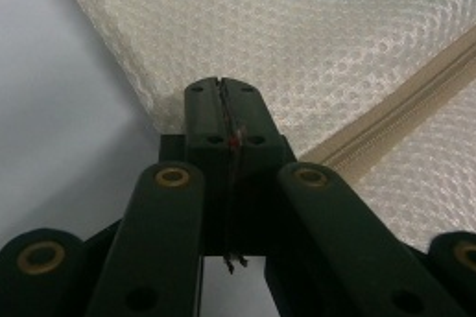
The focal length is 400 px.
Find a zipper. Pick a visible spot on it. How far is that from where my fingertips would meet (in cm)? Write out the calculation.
Where the fingertips would meet: pixel (216, 108), depth ≈ 11.2 cm
Zipper: pixel (358, 144), depth ≈ 10.6 cm
Forward = object depth − fingertip depth = 10.6 − 11.2 = -0.6 cm
Right of the fingertips ≈ 3.8 cm
Down from the fingertips ≈ 1.0 cm
Total distance = √(forward² + right² + down²) = √((-0.6)² + 3.8² + 1.0²) = 4.0 cm
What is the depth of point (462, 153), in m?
0.12
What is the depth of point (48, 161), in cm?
10.8
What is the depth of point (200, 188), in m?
0.07
